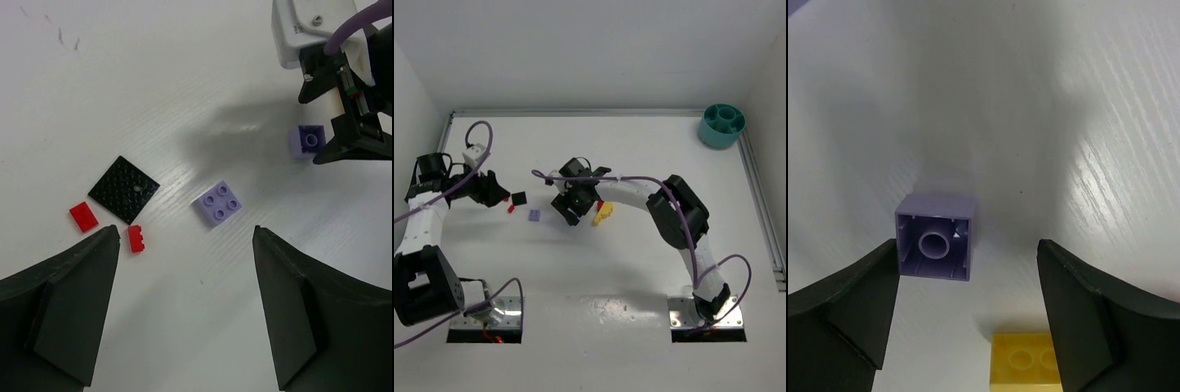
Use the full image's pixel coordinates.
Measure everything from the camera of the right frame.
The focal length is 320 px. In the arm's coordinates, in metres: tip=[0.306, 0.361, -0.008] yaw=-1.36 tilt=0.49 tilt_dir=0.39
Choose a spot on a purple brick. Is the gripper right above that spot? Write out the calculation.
Purple brick: pixel (934, 247)
Where the gripper would land: (968, 246)
Error right in the picture ≈ -0.013 m
Error up in the picture ≈ 0.005 m
Picture right, in the arm's axes = (cos(yaw), sin(yaw)) = (cos(-1.36), sin(-1.36)) = (0.209, -0.978)
Picture up, in the arm's axes = (-sin(yaw), cos(yaw)) = (0.978, 0.209)
Move = error right · picture right + error up · picture up = -0.013 · (0.209, -0.978) + 0.005 · (0.978, 0.209) = (0.002, 0.014) m
Target = tip + move = (0.306, 0.361) + (0.002, 0.014) = (0.308, 0.375) m
Length of the move = √(0.002² + 0.014²) = 0.014 m
Lined up (within 0.02 m)? 0.014 < 0.02, so yes
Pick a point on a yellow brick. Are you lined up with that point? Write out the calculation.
Yellow brick: pixel (1026, 359)
Where the gripper would land: (968, 246)
Error right in the picture ≈ 0.029 m
Error up in the picture ≈ -0.058 m
Picture right, in the arm's axes = (cos(yaw), sin(yaw)) = (cos(-1.36), sin(-1.36)) = (0.209, -0.978)
Picture up, in the arm's axes = (-sin(yaw), cos(yaw)) = (0.978, 0.209)
Move = error right · picture right + error up · picture up = 0.029 · (0.209, -0.978) + (-0.058) · (0.978, 0.209) = (-0.051, -0.040) m
Target = tip + move = (0.306, 0.361) + (-0.051, -0.040) = (0.255, 0.321) m
Length of the move = √((-0.051)² + (-0.040)²) = 0.065 m
Lined up (within 0.02 m)? 0.065 ≥ 0.02, so no
